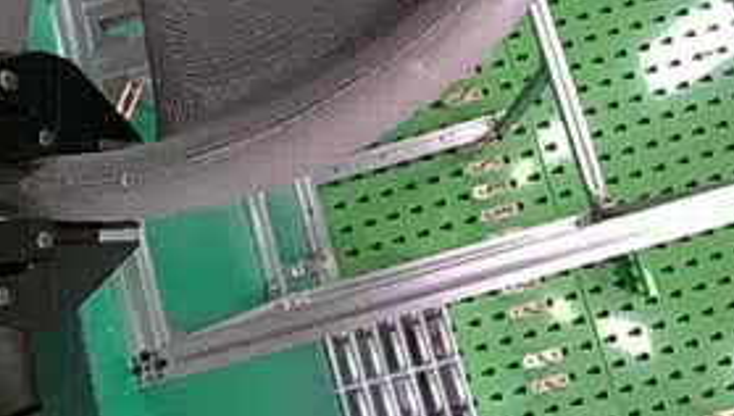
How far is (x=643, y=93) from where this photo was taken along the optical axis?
3.810 feet

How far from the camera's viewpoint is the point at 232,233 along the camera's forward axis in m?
0.63

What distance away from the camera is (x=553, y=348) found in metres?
1.14

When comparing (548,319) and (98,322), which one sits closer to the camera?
(98,322)

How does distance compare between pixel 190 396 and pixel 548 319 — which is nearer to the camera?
pixel 190 396

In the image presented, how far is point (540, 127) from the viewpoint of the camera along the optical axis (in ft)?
3.84

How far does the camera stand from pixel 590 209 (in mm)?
718

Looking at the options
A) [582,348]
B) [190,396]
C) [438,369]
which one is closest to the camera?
[190,396]

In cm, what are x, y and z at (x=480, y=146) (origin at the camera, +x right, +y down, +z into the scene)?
(23.4, -12.8, 117.0)

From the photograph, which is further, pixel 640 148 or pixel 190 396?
pixel 640 148

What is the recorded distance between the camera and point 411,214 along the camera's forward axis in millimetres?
1172

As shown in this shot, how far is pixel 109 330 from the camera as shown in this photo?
326 mm

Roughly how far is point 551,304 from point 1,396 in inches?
43.54

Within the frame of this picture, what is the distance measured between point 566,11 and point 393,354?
2.595ft

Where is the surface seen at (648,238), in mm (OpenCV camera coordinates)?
(161, 17, 324)

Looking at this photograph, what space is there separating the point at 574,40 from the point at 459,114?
0.29 meters

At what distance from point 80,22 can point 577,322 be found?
41.08 inches

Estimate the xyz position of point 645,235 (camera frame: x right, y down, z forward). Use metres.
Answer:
(0.159, 0.016, 0.323)

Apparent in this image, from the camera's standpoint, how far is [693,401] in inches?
43.80

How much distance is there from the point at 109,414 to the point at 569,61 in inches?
43.94

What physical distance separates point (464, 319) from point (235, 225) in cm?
63.1

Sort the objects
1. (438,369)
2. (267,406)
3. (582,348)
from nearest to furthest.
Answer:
1. (267,406)
2. (438,369)
3. (582,348)

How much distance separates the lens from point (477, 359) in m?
1.14
